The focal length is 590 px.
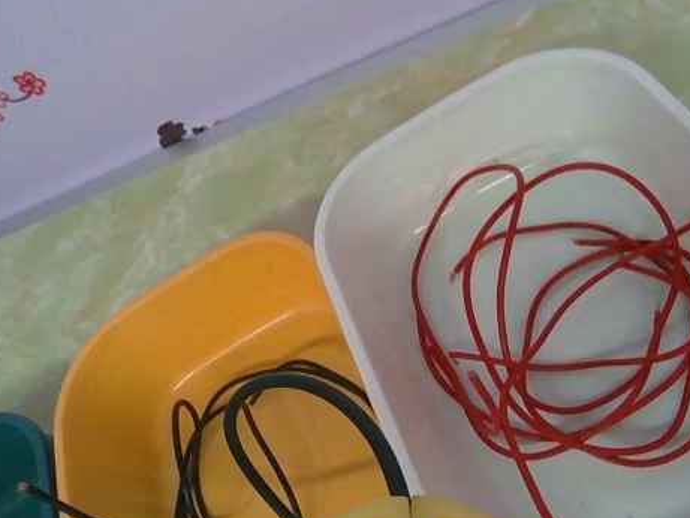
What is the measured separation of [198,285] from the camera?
31.0 cm

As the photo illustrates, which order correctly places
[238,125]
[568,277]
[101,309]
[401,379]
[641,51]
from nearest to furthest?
[401,379] < [568,277] < [641,51] < [101,309] < [238,125]

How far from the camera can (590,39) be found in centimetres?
33.9

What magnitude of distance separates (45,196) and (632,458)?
0.516 meters

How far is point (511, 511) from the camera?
238mm

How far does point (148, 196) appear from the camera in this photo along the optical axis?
45.8 centimetres

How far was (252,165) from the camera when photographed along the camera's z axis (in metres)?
0.421

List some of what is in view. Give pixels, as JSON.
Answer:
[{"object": "thin black cable", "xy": [300, 379]}]

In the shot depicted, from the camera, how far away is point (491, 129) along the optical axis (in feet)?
0.946

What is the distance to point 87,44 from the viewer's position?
423 millimetres

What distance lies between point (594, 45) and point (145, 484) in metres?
0.353

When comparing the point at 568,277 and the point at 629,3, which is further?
the point at 629,3

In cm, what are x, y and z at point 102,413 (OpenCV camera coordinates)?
(-12.7, 8.2, 31.4)

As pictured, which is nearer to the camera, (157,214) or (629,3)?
(629,3)

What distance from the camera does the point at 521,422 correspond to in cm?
25.3

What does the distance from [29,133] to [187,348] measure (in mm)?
264

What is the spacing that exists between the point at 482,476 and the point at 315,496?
87mm

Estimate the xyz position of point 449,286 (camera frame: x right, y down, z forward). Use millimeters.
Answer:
(55, 15, 301)
